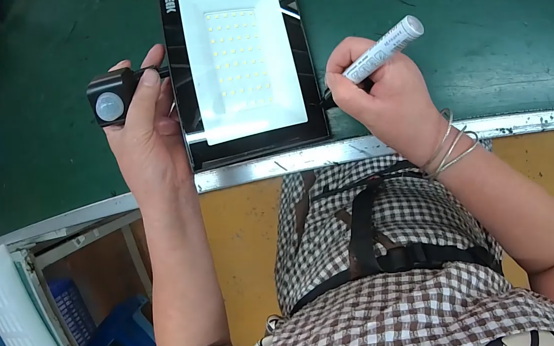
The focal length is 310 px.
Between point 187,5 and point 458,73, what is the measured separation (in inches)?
10.61

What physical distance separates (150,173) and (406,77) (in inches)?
8.10

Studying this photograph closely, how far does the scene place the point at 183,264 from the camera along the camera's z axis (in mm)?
255

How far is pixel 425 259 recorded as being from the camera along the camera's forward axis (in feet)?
0.791

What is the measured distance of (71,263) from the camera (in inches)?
65.17

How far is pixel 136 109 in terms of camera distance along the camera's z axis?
211mm

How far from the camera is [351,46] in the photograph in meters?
0.216

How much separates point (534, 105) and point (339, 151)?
23.5 cm

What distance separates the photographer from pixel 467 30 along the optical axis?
0.252 metres

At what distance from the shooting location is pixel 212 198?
3.959 ft

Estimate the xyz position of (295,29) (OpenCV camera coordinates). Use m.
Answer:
(0.015, -0.138, 0.272)

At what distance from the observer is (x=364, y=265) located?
26.7 cm

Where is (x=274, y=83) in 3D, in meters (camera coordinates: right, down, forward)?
(-0.003, -0.084, 0.278)

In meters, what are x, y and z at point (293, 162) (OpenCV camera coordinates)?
(0.017, -0.011, 0.308)

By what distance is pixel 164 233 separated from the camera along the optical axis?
240 mm
